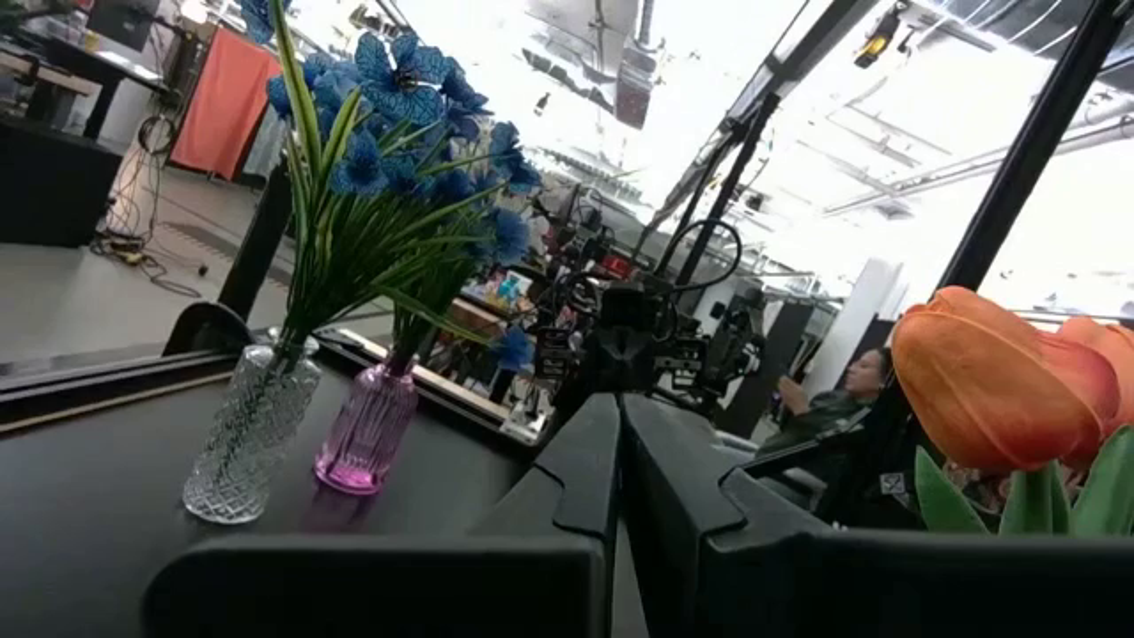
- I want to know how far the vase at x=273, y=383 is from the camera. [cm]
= 39
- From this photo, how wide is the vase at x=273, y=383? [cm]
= 5
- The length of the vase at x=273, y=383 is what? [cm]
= 13
